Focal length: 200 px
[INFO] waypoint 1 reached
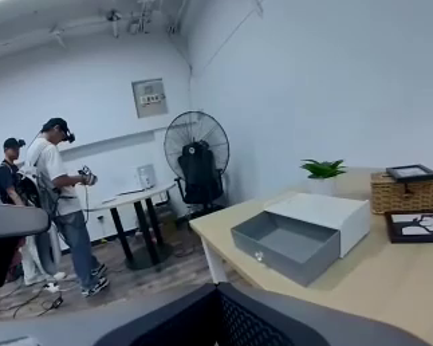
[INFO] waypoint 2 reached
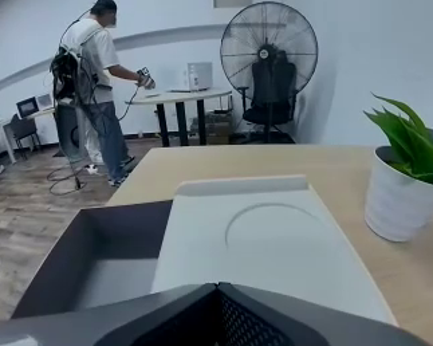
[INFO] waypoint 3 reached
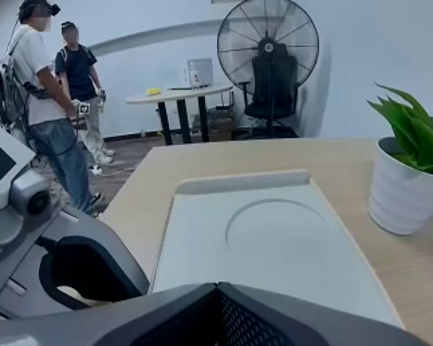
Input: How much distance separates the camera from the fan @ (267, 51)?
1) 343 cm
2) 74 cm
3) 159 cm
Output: 3
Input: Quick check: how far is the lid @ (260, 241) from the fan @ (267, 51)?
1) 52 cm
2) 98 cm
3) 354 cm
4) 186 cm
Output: 4
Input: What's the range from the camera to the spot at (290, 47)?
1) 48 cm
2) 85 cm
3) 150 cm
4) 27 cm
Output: 3
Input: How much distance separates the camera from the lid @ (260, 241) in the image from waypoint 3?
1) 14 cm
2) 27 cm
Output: 1
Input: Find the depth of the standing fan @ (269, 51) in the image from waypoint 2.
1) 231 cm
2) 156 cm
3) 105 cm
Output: 2
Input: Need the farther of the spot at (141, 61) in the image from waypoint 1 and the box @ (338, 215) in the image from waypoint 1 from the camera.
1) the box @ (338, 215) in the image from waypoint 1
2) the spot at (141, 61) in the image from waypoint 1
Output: 2
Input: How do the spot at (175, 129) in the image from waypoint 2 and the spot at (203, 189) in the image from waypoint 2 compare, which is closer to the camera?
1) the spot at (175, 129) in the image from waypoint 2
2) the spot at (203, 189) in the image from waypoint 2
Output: 2
